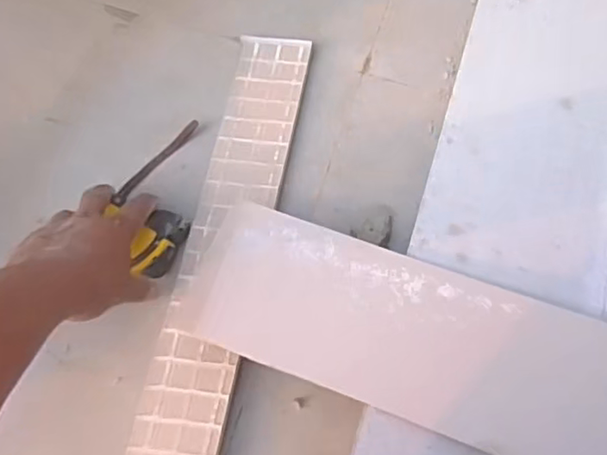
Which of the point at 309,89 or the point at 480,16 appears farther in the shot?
the point at 309,89

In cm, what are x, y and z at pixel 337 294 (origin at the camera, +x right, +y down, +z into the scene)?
(3.0, 5.4, 48.6)

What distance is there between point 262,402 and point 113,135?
0.33 metres

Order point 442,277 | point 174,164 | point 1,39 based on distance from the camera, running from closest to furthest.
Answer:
point 442,277 → point 174,164 → point 1,39

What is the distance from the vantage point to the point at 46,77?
2.262 feet

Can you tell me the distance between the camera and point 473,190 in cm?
50.4

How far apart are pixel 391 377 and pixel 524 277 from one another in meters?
0.14

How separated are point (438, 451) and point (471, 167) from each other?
0.24 metres

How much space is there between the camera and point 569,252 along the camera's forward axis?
476mm

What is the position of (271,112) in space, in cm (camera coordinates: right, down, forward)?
(-2.9, -11.7, 61.8)

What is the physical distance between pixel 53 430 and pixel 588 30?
1.968 ft

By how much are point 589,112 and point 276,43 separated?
1.090 feet

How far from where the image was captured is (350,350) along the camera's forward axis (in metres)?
0.47

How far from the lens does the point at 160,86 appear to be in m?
0.69

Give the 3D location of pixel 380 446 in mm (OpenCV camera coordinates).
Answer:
(59, 163, 442)

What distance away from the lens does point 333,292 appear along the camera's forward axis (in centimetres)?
48.7

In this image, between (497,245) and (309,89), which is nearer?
(497,245)

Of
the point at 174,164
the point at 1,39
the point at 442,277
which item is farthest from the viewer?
the point at 1,39

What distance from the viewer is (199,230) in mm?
585

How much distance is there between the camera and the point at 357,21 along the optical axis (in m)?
0.67

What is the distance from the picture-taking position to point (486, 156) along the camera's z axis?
0.51 metres

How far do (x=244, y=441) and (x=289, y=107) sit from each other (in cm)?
31.9

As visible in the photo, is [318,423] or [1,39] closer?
[318,423]
